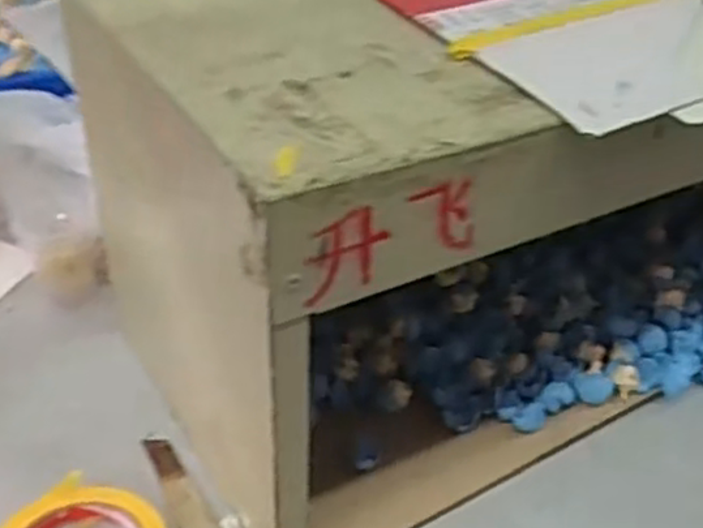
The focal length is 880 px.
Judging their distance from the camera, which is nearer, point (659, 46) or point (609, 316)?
point (659, 46)

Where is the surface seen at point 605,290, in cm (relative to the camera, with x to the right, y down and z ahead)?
(21.4, 2.2, 71.9)

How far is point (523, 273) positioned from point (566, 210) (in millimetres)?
238

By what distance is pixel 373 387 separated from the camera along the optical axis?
646 mm

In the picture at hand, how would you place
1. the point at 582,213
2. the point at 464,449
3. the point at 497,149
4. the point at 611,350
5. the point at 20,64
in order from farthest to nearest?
the point at 20,64 > the point at 611,350 > the point at 464,449 > the point at 582,213 > the point at 497,149

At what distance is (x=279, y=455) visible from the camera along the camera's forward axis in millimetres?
473

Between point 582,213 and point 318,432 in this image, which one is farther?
point 318,432

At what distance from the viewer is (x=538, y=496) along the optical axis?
0.58 m

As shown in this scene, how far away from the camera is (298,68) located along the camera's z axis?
47.9 centimetres

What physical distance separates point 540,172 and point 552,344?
10.01 inches

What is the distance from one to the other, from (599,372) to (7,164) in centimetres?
52.5

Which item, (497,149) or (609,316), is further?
(609,316)

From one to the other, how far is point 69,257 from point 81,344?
0.07m

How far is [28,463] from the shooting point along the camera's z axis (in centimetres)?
63.1

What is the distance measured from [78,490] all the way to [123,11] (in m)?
0.30

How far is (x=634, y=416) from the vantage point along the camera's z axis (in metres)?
0.65

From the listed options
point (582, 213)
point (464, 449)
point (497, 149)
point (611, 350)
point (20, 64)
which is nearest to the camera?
point (497, 149)

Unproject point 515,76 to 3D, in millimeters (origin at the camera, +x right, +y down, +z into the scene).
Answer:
(90, -102, 479)

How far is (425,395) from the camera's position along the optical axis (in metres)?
0.64

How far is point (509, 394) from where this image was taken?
0.64 meters

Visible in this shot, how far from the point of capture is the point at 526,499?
579 millimetres

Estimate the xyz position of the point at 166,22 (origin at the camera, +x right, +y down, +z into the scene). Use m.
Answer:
(-0.101, -0.133, 0.511)

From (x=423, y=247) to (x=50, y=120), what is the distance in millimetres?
430
